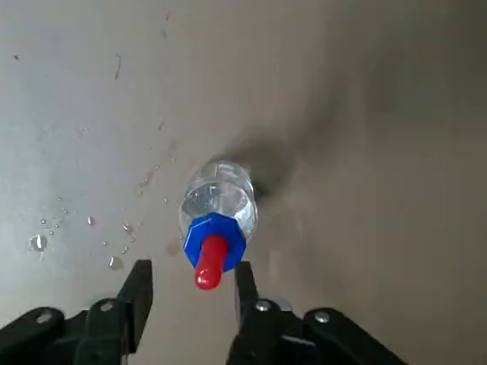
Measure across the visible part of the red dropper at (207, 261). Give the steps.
Real size ≈ 1.3 cm
Endpoints: (199, 259), (223, 265)
Size in pixels = √((223 − 199)² + (265 − 259)²) = 25 px
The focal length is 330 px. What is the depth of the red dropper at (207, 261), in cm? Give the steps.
Depth = focal length × real size ÷ size in pixels = 330 × 1.3 ÷ 25 = 17.2 cm
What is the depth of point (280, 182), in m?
0.291
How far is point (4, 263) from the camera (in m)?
0.321
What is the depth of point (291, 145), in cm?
28.3
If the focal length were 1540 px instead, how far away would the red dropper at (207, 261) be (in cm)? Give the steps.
Depth = focal length × real size ÷ size in pixels = 1540 × 1.3 ÷ 25 = 80.1 cm
